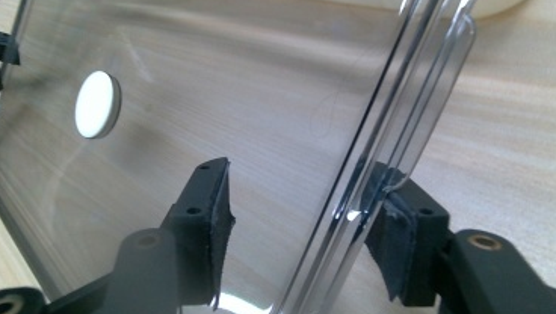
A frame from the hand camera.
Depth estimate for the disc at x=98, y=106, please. Maybe 8.5 inches.
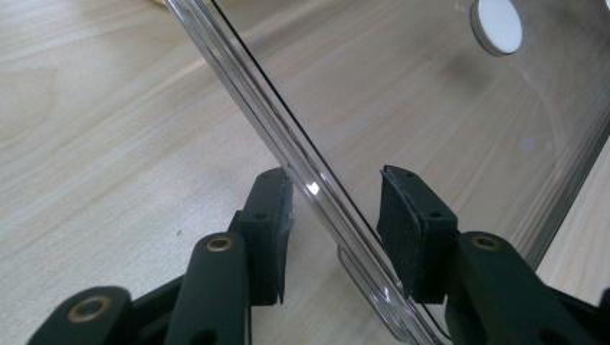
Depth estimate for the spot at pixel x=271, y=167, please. Maybe 5.3 inches.
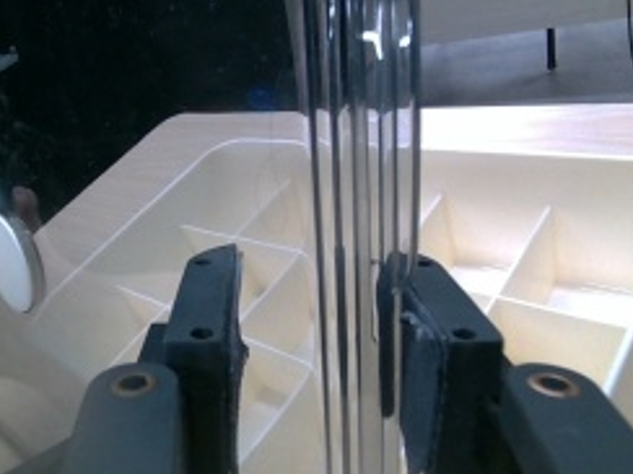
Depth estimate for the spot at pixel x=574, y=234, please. Maybe 11.2 inches.
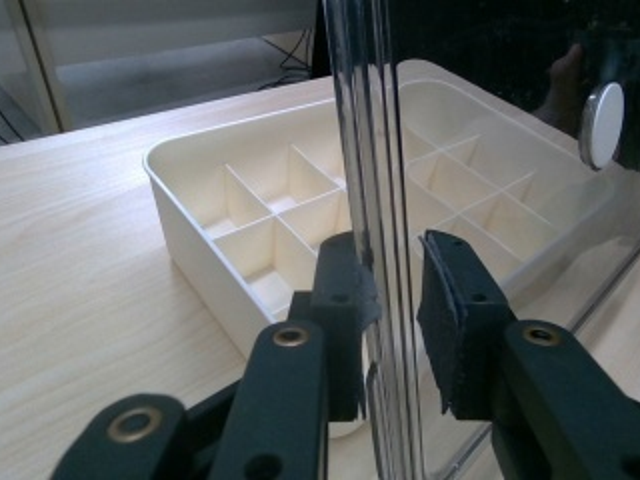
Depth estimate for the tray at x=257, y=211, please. Maybe 11.7 inches.
